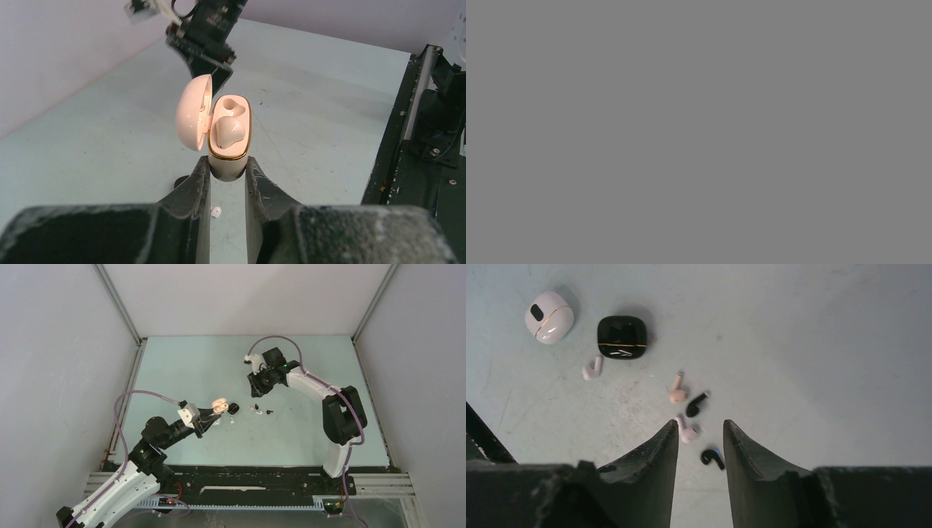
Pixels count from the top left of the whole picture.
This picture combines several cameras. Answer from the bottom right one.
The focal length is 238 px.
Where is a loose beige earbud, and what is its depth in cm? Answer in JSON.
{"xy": [676, 394], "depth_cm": 25.3}
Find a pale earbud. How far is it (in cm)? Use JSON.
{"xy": [687, 434], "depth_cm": 25.2}
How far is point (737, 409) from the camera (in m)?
0.245
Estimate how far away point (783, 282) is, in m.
0.216
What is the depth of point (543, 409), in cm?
30.0
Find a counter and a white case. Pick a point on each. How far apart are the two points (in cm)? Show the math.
Counter: pixel (823, 346), depth ≈ 21.7 cm
White case: pixel (549, 317), depth ≈ 24.8 cm
Difference in the image plane ≈ 27.6 cm
Depth difference = 24.8 - 21.7 = 3.1 cm
Total distance = √(difference in the image plane² + depth difference²) = √(27.6² + 3.1²) = 27.8 cm
